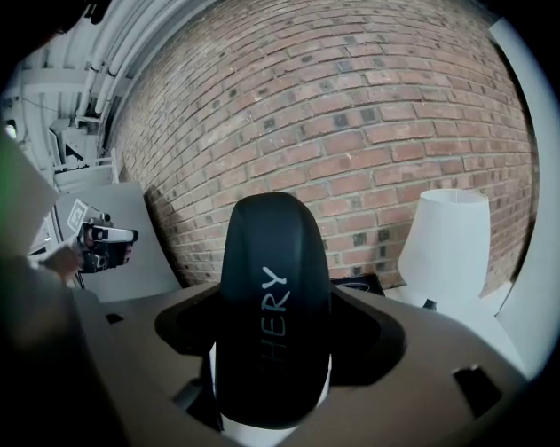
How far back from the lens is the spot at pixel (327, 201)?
The z-distance from the camera to the spot at pixel (327, 201) is 381 millimeters.
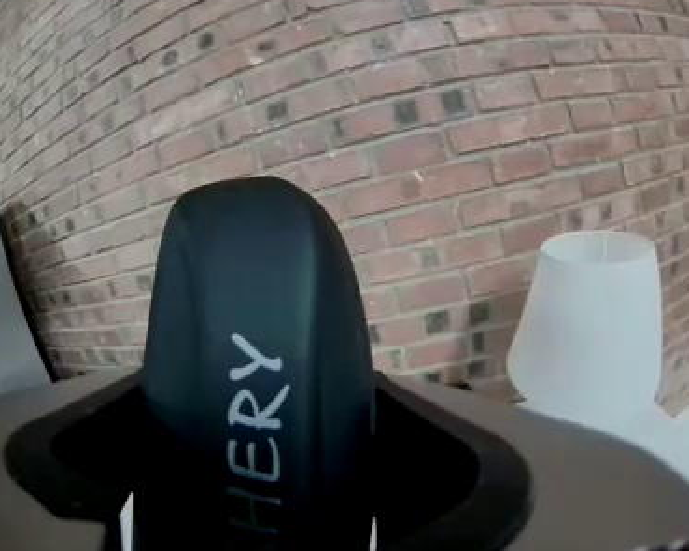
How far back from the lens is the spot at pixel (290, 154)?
The z-distance from the camera to the spot at pixel (290, 154) is 430 millimeters.
